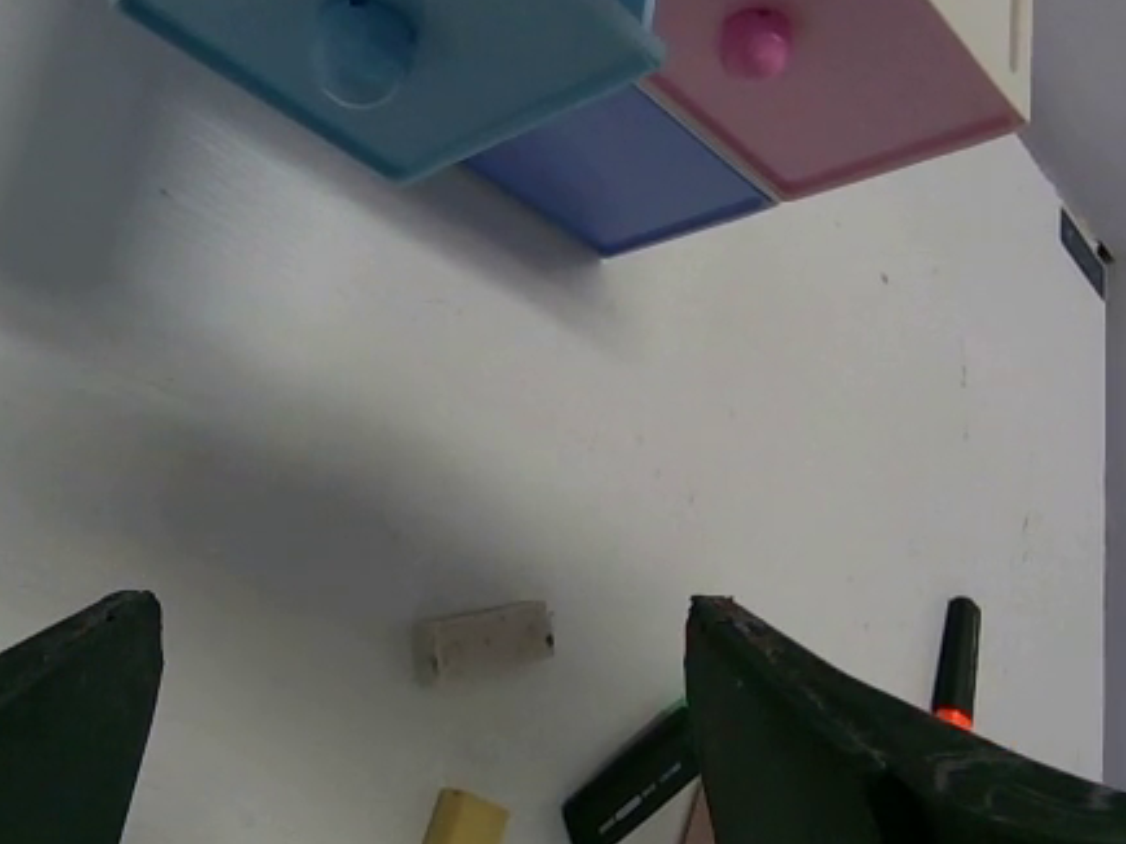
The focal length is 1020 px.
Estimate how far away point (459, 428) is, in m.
0.351
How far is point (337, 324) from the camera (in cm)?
32.1
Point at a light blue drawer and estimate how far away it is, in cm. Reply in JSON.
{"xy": [402, 11], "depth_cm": 18.0}
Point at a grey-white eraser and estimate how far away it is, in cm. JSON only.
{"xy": [469, 645], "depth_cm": 33.4}
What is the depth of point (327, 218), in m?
0.322
